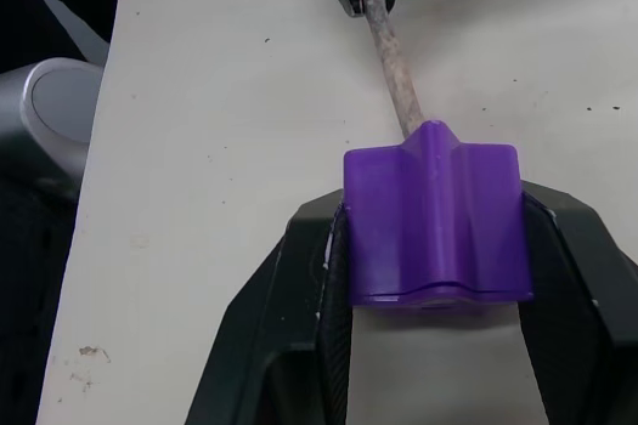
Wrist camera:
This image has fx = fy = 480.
Operator: If I'm looking through this camera, how far away is the purple block? Answer in a sentence.
Robot: The camera is 75 mm from the purple block.
Operator: Hey, how wide's the purple block? Answer in a sentence.
Robot: I'd say 30 mm.
